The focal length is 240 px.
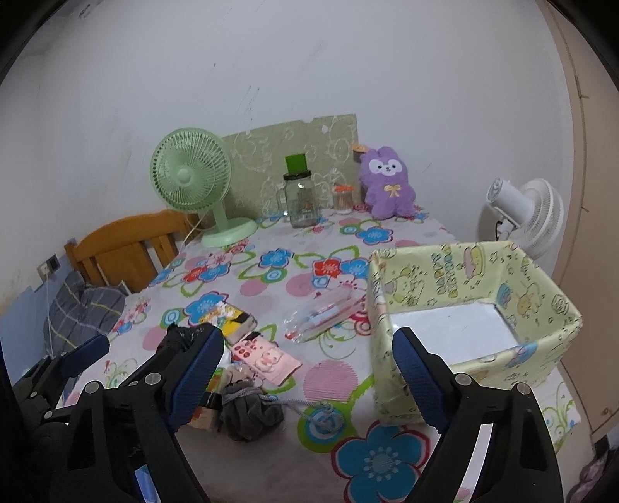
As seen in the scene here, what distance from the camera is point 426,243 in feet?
1.452

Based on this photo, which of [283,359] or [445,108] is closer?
[283,359]

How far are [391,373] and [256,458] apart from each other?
0.498 feet

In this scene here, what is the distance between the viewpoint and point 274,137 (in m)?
0.626

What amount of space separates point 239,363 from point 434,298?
0.827 feet

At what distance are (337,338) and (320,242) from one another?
0.276m

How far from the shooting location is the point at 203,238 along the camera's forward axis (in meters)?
0.635

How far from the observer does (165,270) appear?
1.781ft

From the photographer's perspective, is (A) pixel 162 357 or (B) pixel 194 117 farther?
(B) pixel 194 117

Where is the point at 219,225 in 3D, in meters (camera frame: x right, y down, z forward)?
(-0.248, -0.113, 0.638)

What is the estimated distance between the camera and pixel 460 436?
1.67 inches

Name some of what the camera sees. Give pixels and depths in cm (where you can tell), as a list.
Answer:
- empty yellow-green fabric box (472,306): 25.8 cm
- clear plastic pouch (325,313)
- gloves (250,410): 17.9 cm
- white fan (526,217)

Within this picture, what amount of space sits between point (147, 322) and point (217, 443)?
0.287 metres

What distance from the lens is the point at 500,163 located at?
0.584m

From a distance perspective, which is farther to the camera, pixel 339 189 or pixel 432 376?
pixel 339 189

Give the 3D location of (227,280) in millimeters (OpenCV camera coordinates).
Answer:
(-155, 30, 446)

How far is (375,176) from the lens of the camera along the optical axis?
569 mm

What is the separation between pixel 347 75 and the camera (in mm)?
516
